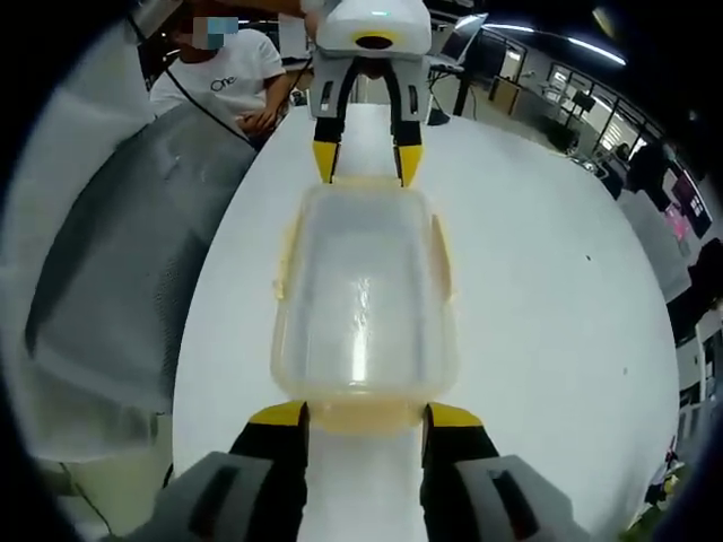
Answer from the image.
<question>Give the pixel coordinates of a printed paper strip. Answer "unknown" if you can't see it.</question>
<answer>unknown</answer>
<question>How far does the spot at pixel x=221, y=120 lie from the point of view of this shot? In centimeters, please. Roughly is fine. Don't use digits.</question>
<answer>Twenty-eight centimetres</answer>
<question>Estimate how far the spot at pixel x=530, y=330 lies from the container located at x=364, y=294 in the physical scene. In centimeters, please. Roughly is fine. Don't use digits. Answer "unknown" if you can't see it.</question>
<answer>Nineteen centimetres</answer>
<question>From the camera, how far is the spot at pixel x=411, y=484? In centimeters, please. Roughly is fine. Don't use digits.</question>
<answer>Fourteen centimetres</answer>
